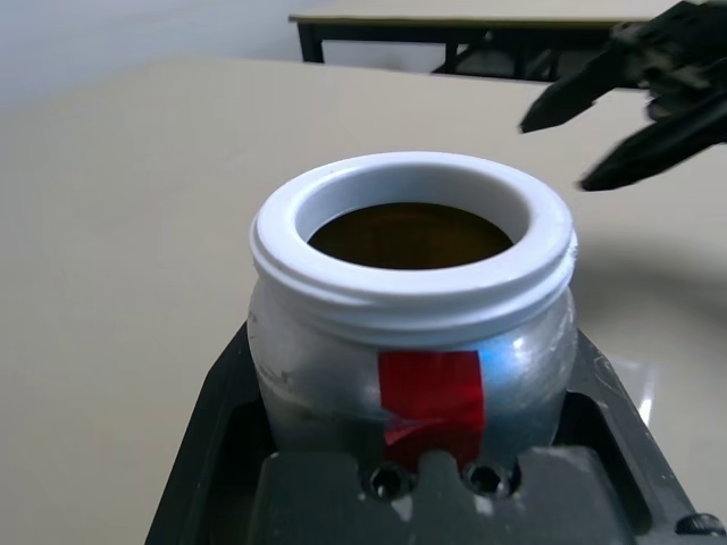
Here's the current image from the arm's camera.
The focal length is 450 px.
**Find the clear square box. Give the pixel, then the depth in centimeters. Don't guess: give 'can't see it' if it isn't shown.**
can't see it

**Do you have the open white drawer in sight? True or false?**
false

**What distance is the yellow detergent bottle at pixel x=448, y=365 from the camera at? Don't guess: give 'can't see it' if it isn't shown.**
can't see it

